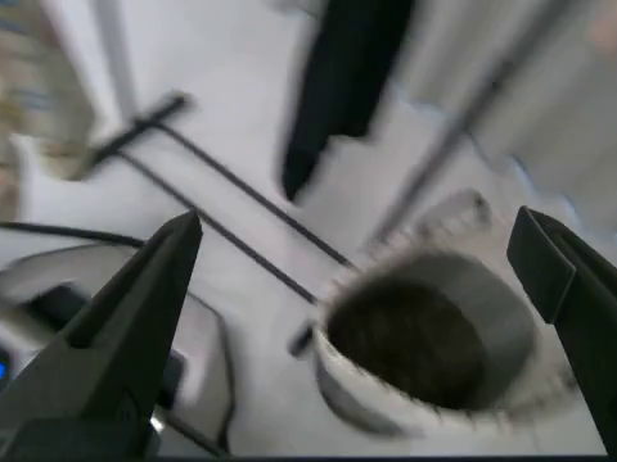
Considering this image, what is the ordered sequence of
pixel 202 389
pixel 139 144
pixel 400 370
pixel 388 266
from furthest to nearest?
1. pixel 139 144
2. pixel 400 370
3. pixel 388 266
4. pixel 202 389

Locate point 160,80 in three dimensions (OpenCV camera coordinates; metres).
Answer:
(-0.449, -0.458, 1.283)

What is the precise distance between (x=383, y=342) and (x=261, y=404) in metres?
0.322

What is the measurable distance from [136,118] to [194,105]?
0.172m

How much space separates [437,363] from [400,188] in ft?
1.755

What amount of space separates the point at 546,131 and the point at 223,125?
38.21 inches

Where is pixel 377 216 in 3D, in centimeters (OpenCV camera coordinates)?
(20.0, -4.3, 121.6)

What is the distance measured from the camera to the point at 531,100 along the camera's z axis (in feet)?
3.837

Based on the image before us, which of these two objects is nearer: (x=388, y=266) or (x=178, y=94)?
(x=388, y=266)

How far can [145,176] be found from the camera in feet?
3.681

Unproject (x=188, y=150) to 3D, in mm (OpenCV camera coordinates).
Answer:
(-336, -226, 1188)

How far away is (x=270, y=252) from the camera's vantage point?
1098 mm

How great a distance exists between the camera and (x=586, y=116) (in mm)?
1119

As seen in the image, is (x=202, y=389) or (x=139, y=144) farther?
(x=139, y=144)

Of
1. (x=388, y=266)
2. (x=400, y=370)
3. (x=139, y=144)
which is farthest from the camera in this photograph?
(x=139, y=144)

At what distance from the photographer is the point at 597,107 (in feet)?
3.562

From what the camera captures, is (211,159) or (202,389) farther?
(211,159)

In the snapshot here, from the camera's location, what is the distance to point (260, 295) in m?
1.041

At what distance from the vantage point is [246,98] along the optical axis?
4.326 feet

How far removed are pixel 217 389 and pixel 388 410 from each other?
0.283 meters

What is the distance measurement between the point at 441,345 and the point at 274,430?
440mm

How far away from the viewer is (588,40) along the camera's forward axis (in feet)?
3.251

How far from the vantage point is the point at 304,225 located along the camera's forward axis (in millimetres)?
1151
